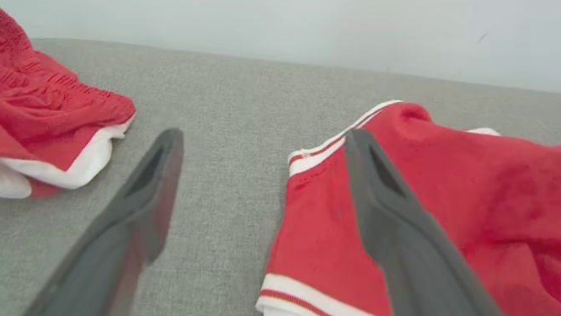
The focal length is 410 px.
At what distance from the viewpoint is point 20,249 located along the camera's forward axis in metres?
0.20

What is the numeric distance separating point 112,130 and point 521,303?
0.773 feet

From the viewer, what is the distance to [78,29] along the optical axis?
0.52 m

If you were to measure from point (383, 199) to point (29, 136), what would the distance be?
0.21 metres

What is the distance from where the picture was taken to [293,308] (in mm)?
190

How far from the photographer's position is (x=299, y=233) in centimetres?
21.7

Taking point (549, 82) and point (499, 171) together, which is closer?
point (499, 171)

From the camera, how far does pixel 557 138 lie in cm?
35.7

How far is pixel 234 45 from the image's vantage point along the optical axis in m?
0.55

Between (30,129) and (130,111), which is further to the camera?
(130,111)

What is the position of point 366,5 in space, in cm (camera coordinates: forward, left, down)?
(52.0, -11.3, -19.8)

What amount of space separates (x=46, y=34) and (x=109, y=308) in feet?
1.87

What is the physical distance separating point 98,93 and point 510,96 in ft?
1.27

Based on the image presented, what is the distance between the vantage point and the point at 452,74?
1.942ft

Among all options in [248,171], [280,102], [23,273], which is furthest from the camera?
[280,102]

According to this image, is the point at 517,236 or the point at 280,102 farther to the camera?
the point at 280,102

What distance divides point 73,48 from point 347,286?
33.3 cm

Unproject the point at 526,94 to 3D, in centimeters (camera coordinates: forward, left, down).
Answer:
(43.3, -25.7, -6.6)

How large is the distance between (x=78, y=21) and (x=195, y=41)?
156 mm

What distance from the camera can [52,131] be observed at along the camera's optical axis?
0.751 feet

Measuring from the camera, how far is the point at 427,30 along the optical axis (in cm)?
54.7

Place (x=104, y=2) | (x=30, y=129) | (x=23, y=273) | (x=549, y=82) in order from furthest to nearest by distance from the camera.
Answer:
1. (x=549, y=82)
2. (x=104, y=2)
3. (x=30, y=129)
4. (x=23, y=273)

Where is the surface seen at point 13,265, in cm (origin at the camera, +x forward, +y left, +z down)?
(19.6, 12.7, 5.2)
